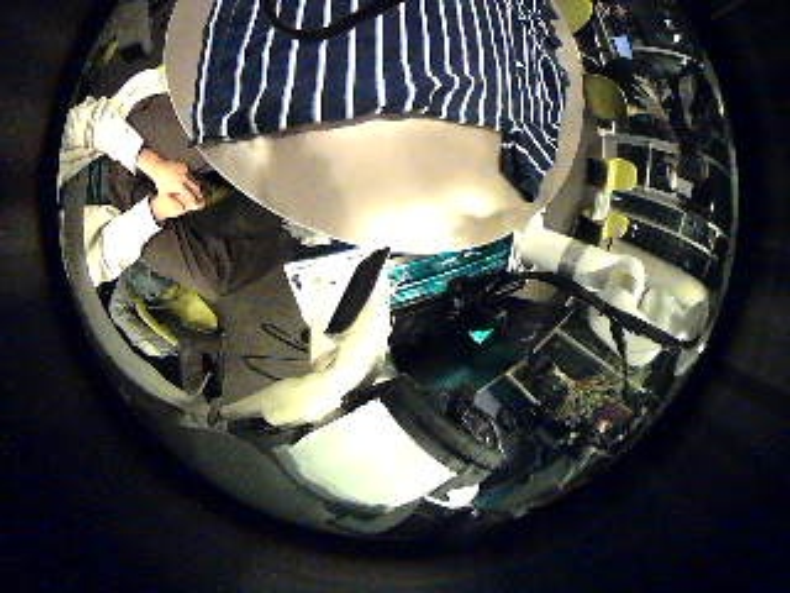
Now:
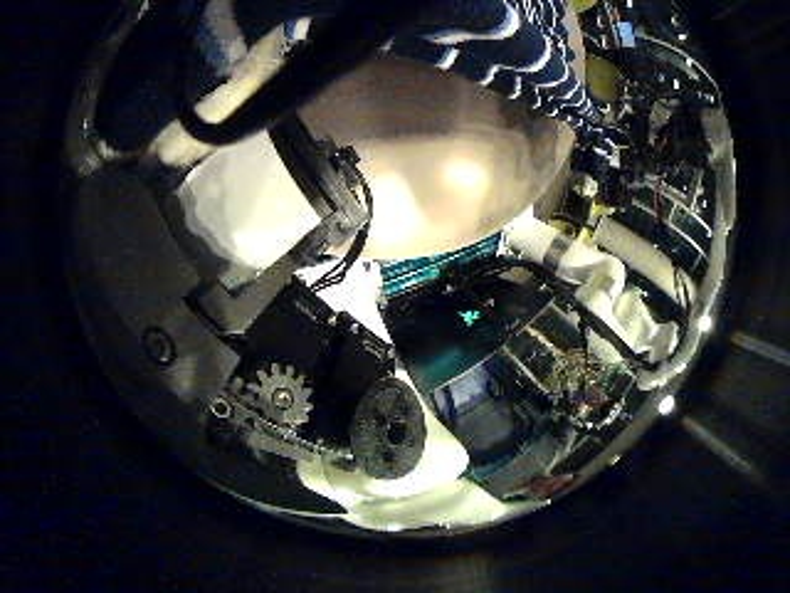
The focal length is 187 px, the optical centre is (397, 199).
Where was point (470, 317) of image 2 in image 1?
[480, 336]
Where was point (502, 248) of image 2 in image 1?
[513, 262]
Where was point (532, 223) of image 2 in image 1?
[543, 234]
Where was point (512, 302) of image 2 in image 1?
[527, 319]
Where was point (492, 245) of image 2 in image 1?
[502, 260]
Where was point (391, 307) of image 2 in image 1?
[392, 322]
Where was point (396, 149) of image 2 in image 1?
[399, 129]
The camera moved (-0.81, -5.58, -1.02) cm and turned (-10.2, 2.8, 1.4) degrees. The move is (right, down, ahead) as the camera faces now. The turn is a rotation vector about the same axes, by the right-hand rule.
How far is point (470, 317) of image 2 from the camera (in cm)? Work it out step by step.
Same point in image 1: (480, 336)
Lens distortion: too large to triangulate
Depth by eye ≈ 36.2 cm
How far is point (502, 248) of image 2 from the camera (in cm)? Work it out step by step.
Same point in image 1: (513, 262)
Lens distortion: too large to triangulate
Depth by eye ≈ 45.6 cm
